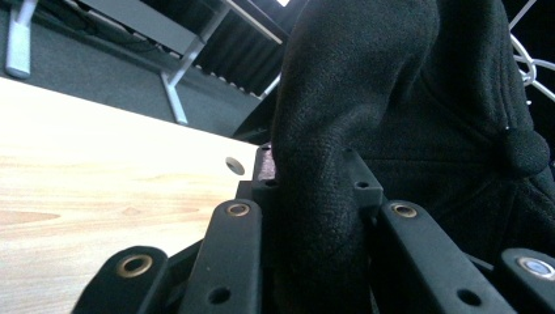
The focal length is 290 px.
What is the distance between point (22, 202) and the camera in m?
0.267

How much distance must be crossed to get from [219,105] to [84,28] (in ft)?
3.086

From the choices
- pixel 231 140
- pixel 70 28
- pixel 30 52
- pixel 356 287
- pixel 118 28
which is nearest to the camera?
pixel 356 287

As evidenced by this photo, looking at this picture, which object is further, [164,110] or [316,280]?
[164,110]

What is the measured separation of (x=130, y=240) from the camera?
31.7cm

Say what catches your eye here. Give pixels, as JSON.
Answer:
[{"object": "small cloth button", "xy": [524, 153]}, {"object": "rack", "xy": [528, 62]}]

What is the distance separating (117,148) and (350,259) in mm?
404

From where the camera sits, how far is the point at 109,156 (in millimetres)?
373

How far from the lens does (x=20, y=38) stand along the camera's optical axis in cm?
124.4

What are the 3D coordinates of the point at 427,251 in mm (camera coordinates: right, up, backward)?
(31, -20, -58)

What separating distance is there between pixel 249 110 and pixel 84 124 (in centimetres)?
217.2

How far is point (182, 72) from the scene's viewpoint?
1.805 meters

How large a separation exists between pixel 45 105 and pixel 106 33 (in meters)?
1.799

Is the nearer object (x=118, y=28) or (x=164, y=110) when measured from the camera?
(x=164, y=110)

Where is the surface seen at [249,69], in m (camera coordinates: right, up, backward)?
(-0.255, 0.788, -2.563)

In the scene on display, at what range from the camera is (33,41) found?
1.316m

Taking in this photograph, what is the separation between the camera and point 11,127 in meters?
0.307

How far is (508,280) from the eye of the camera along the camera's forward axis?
55 millimetres
